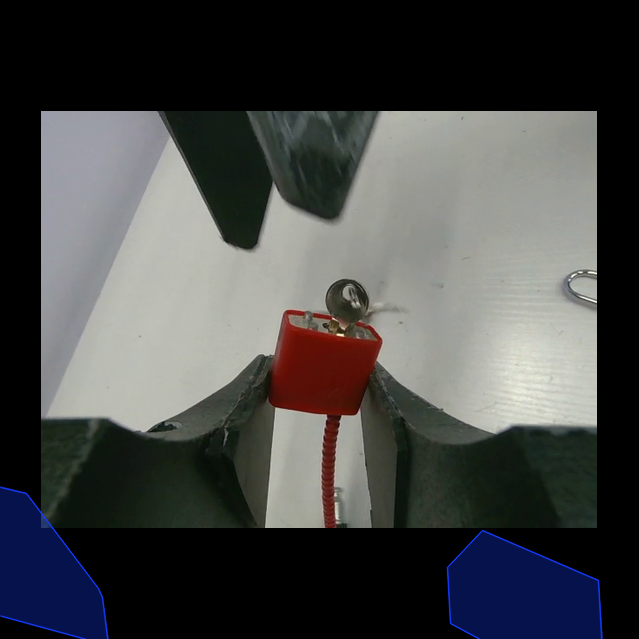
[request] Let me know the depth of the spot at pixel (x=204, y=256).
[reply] 43.6cm.
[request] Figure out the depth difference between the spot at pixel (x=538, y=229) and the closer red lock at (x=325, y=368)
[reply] 14.1cm.
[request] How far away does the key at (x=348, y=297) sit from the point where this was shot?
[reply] 10.8cm.
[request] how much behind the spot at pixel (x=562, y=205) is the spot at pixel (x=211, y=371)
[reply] 10.6cm.
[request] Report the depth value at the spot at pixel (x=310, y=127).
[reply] 6.2cm.
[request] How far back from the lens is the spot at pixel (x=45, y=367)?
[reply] 49.8cm.
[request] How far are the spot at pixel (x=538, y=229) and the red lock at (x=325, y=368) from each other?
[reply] 23.1cm.
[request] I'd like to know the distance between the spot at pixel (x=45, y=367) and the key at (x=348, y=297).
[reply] 57.4cm.
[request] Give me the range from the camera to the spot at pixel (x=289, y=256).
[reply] 36.4cm.
